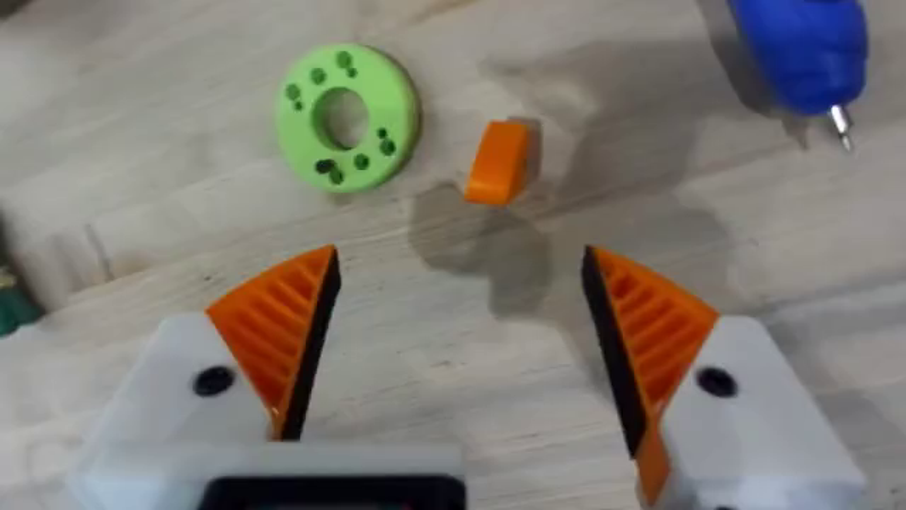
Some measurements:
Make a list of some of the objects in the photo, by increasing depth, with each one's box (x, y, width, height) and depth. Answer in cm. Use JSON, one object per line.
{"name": "orange plastic block", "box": [464, 120, 65, 85], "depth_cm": 23.6}
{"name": "blue screwdriver", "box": [729, 0, 139, 150], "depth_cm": 24.0}
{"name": "green plastic ring", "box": [276, 44, 143, 149], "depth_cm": 30.5}
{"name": "dark green object", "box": [0, 242, 44, 94], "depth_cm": 39.5}

